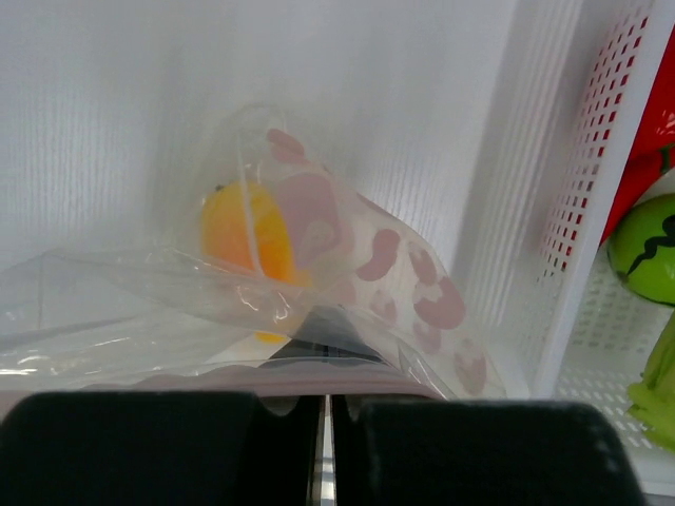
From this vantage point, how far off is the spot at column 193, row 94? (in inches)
11.4
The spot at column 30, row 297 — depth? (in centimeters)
31.3
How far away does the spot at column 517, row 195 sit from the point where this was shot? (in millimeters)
330
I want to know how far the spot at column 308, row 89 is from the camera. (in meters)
0.295
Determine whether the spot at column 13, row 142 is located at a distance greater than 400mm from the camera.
No
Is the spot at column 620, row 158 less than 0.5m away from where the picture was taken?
Yes
